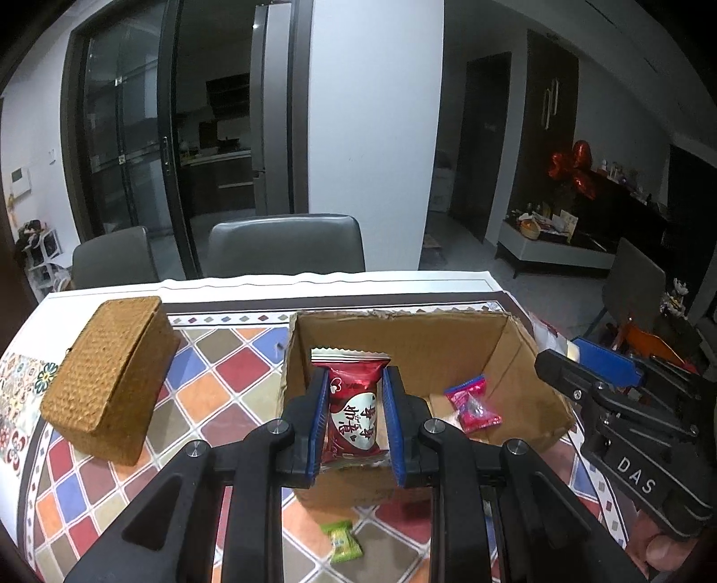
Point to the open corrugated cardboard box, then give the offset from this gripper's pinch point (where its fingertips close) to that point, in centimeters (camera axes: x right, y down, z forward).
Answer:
(516, 354), offset (17.0, 1.8, 12.3)

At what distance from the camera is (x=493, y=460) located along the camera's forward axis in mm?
66

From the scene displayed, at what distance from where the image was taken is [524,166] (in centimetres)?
182.2

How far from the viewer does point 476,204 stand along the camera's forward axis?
8.776 ft

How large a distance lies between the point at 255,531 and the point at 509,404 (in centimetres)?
29.7

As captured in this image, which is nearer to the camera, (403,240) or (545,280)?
(403,240)

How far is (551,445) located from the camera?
167 millimetres

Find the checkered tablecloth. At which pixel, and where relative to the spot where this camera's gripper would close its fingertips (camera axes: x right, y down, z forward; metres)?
(215, 404), offset (-0.190, 0.100, 0.194)

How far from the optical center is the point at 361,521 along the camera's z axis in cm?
22.1

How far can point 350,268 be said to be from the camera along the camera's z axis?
0.62 meters

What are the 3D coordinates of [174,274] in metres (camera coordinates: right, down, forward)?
(-1.154, -0.193, 1.475)

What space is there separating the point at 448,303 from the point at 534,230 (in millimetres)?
1858

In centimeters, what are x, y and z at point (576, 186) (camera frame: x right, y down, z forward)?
(190.3, -102.2, 163.6)

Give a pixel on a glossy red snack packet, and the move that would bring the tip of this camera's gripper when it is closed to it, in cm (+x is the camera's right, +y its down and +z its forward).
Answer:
(353, 415), offset (-0.1, 1.0, -2.4)

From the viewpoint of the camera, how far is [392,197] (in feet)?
4.10

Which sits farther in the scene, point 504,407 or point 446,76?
point 446,76

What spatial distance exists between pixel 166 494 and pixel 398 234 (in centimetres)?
141.6

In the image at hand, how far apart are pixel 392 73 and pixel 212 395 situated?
1.30 metres

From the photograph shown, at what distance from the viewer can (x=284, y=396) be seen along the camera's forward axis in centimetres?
17.8

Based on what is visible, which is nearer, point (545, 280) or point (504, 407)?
point (504, 407)
